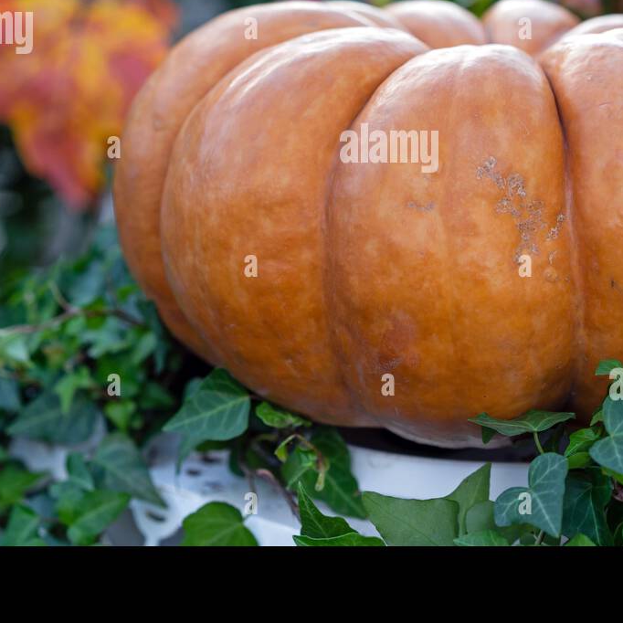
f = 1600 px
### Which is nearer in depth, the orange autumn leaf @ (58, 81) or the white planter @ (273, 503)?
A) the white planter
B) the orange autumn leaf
A

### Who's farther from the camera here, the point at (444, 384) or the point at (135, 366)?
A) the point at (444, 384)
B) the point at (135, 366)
B

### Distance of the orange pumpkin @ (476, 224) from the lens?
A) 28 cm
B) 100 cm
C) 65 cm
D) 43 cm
C

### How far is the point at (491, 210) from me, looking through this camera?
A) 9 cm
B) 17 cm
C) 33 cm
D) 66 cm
D

